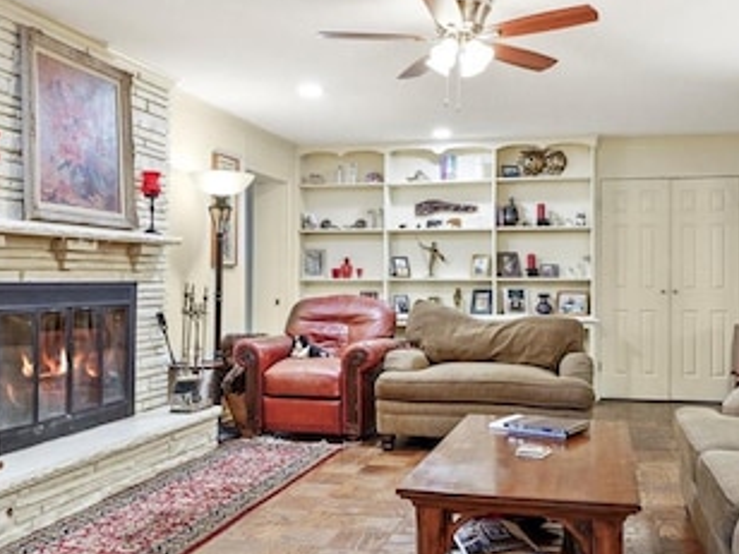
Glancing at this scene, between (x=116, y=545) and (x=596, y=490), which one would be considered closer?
(x=596, y=490)

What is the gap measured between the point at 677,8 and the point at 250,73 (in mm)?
2463

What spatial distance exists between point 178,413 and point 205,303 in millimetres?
1142

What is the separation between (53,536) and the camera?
3175mm

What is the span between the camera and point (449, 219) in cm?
698

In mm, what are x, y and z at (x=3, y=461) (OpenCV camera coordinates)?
(-1529, 784, 3368)

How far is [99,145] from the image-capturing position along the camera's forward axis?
13.8ft

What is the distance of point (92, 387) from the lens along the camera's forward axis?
4195mm

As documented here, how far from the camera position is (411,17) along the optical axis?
368 centimetres

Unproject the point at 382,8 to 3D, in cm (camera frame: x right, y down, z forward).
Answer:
(7, -120, 357)

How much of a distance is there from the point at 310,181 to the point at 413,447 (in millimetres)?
3175

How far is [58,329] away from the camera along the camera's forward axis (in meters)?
3.96

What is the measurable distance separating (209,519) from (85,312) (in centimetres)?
139

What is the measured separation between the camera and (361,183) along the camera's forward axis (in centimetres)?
715

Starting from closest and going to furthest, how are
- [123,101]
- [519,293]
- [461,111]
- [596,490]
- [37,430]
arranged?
1. [596,490]
2. [37,430]
3. [123,101]
4. [461,111]
5. [519,293]

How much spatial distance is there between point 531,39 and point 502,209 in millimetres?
2923

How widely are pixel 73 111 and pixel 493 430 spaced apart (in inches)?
104

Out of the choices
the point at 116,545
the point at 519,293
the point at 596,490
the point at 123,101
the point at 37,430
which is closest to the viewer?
the point at 596,490

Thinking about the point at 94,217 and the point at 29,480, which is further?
the point at 94,217

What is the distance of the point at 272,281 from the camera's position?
7.09 meters

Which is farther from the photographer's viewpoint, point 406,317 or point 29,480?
point 406,317

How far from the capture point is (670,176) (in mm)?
6609

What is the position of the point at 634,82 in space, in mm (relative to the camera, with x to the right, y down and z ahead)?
(1659, -1206, 4776)
